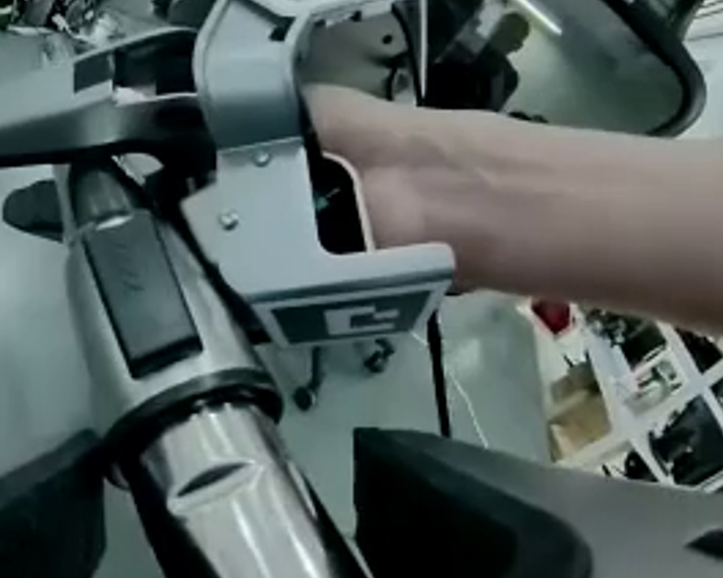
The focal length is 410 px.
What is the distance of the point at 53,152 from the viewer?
11.1 centimetres

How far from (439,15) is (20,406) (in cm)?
107.1

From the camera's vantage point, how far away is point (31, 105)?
0.349 ft

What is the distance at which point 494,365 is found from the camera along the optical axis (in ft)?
7.03

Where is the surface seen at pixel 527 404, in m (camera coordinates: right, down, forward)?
(0.854, 0.586, 2.171)

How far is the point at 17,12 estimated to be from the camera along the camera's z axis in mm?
1035

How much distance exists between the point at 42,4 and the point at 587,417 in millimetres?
3266

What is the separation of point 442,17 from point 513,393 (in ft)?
6.00

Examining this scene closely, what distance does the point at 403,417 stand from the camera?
4.473ft

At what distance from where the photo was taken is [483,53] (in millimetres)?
725

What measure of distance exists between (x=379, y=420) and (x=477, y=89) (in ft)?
3.06

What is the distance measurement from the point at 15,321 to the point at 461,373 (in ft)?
5.42

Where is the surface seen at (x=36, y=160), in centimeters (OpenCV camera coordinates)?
(-11.3, -4.5, 11.1)

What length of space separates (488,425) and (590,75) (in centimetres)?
139.7

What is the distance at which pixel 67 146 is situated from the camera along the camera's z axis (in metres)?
0.11

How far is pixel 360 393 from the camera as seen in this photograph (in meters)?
1.29

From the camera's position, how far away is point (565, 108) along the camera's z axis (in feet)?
2.38

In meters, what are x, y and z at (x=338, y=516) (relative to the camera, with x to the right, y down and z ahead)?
(-0.032, 0.544, 0.963)
